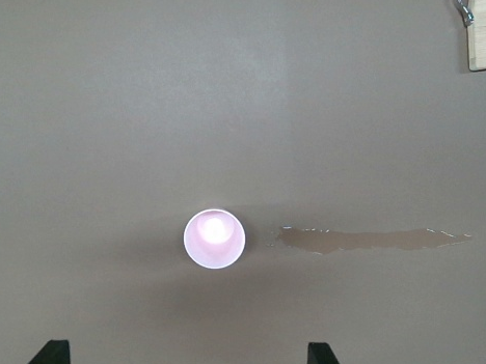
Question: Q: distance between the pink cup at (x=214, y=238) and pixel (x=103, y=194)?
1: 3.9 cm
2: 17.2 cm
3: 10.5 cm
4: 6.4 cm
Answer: 2

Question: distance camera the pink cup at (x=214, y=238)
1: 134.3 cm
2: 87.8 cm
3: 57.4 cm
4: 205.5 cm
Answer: 3

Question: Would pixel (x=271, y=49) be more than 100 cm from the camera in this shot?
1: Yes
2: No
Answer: 2

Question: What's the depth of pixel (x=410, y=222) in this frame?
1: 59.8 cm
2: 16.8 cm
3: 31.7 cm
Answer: 1

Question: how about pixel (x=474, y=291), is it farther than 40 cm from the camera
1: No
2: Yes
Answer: 2

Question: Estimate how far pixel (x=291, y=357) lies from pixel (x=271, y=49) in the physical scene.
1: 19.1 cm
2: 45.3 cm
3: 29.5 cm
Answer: 2

